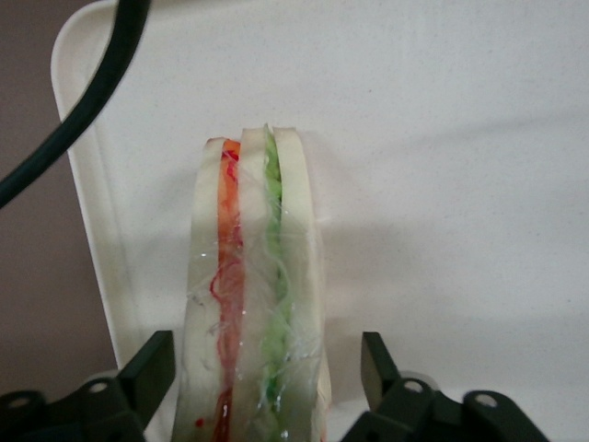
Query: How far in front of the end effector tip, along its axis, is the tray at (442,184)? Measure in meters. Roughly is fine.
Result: 0.02
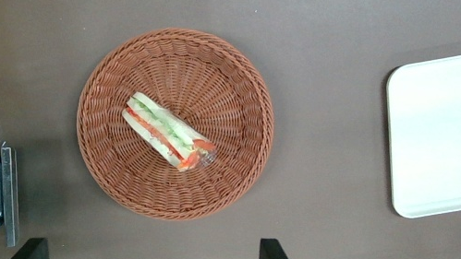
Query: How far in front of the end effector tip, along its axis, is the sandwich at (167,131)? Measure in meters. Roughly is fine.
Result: 0.33
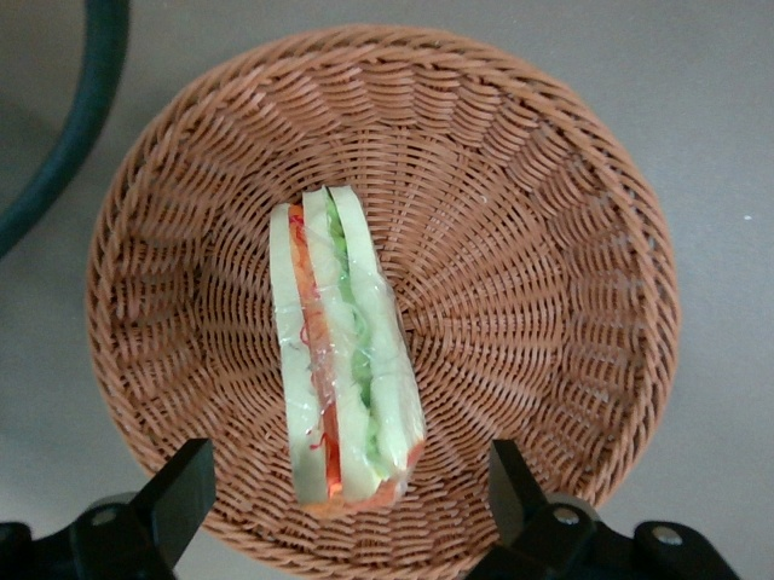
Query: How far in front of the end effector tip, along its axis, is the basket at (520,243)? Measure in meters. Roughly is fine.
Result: 0.10
